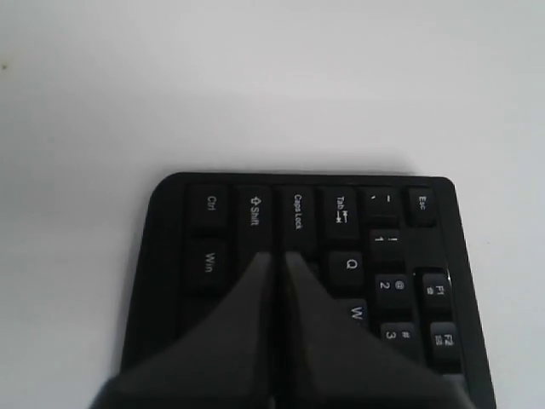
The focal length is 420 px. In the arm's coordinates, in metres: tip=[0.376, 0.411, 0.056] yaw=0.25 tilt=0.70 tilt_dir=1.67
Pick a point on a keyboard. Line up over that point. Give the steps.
Keyboard: at (379, 239)
Spot straight below the gripper: (251, 314)
Offset right in the picture ≈ 0.051 m
Offset up in the picture ≈ 0.031 m
Picture right, in the arm's axes = (cos(yaw), sin(yaw)) = (cos(0.25), sin(0.25)) = (0.969, 0.247)
Picture up, in the arm's axes = (-sin(yaw), cos(yaw)) = (-0.247, 0.969)
Move = offset right × picture right + offset up × picture up = 0.051 × (0.969, 0.247) + 0.031 × (-0.247, 0.969) = (0.042, 0.043) m
New position = tip + move = (0.376, 0.411) + (0.042, 0.043) = (0.418, 0.454) m
Length of the move = √(0.042² + 0.043²) = 0.060 m
Lined up before moving (within 0.02 m)? 0.060 ≥ 0.02, so no
